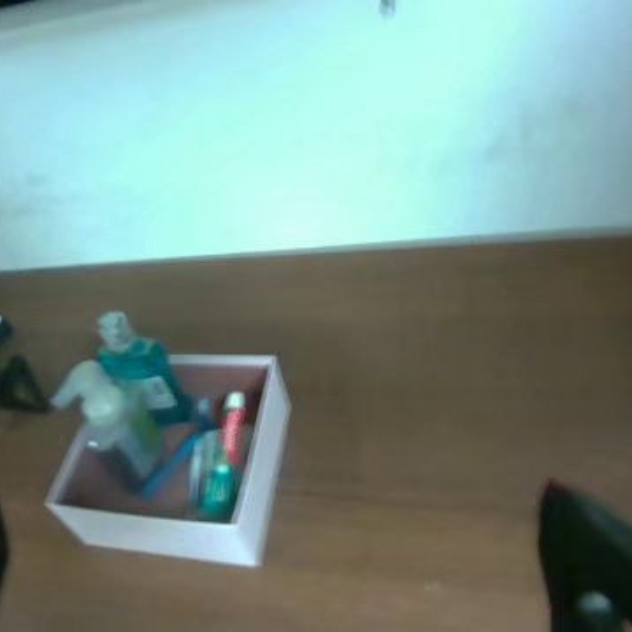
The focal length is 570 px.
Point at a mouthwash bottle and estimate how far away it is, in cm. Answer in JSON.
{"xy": [132, 353], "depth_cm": 59.8}
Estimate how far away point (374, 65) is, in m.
0.655
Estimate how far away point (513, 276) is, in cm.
73.6
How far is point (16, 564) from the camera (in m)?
0.078
